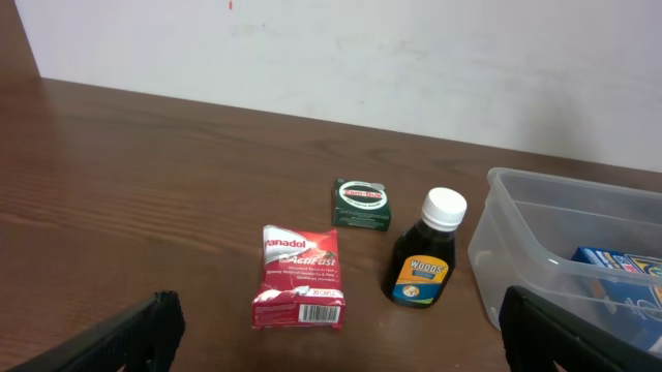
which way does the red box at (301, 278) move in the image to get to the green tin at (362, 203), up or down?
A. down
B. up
B.
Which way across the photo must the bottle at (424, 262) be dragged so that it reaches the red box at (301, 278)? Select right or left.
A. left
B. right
A.
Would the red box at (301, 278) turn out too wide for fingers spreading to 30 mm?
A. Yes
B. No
A.
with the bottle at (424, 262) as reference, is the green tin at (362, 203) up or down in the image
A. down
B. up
B.
